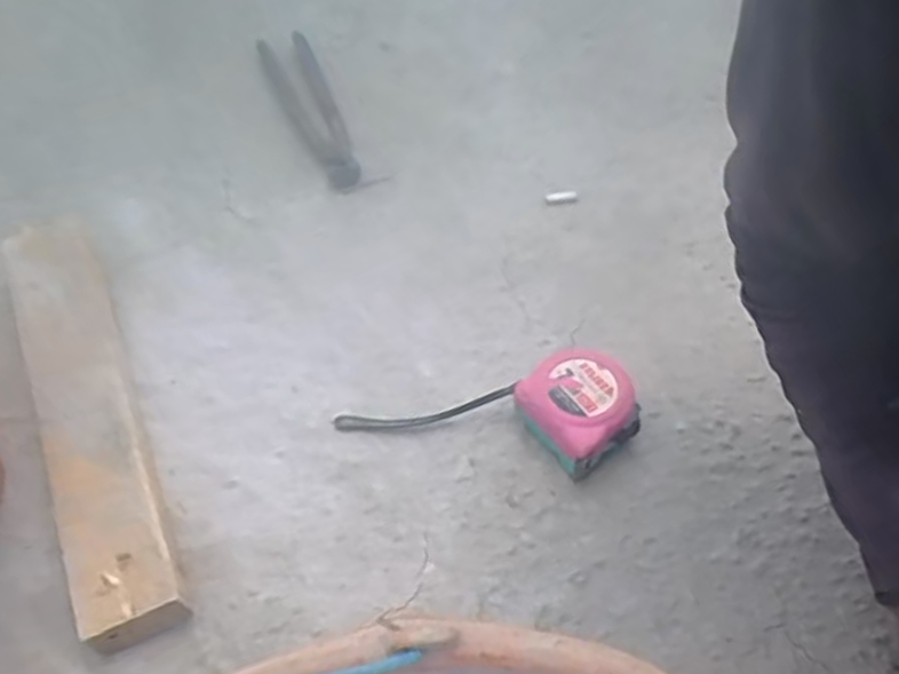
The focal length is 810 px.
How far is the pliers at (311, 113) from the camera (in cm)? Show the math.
Edges: (292, 35), (357, 188)
True size across the line of sight ≈ 16.1 cm
Size in pixels = √((357 - 292)² + (188 - 35)²) = 166 px
Depth = focal length · true size / size in pixels = 810 · 16.1 / 166 = 78.6 cm
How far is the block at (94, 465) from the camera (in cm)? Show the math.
Edges: (35, 225), (137, 644)
True size across the line of sight ≈ 30.3 cm
Size in pixels = √((137 - 35)² + (644 - 225)²) = 431 px
Depth = focal length · true size / size in pixels = 810 · 30.3 / 431 = 56.9 cm
